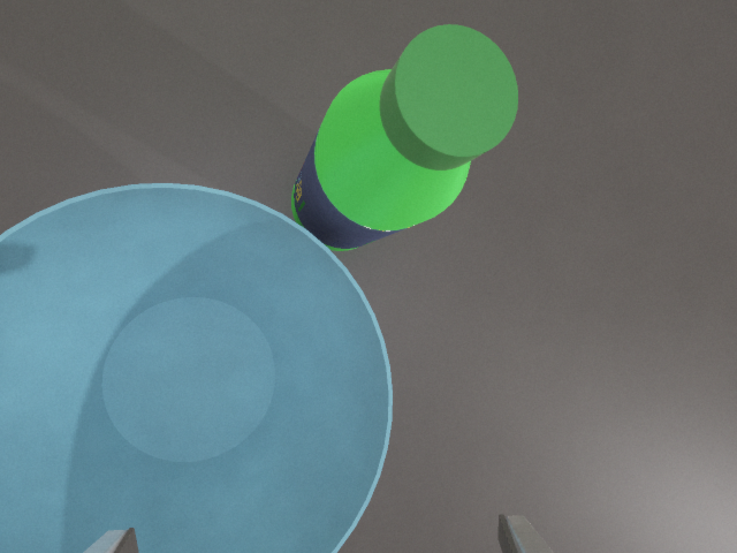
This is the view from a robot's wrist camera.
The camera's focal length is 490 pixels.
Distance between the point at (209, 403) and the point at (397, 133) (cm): 17.1cm
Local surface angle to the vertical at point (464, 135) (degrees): 90°
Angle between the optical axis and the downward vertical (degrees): 14°
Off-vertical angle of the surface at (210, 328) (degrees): 90°
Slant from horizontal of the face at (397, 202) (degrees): 68°
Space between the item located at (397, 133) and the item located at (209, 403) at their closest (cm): 0.9cm
